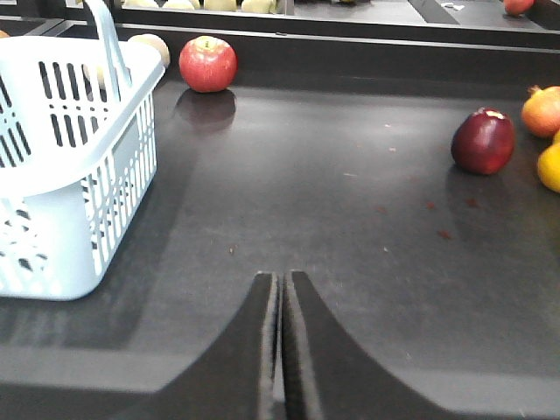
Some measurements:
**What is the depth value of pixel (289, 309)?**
around 3.8 inches

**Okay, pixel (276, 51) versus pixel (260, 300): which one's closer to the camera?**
pixel (260, 300)

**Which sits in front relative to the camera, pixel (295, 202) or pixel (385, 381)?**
pixel (385, 381)

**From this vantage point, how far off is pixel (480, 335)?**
around 14.8 inches

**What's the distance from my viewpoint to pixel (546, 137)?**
around 26.4 inches

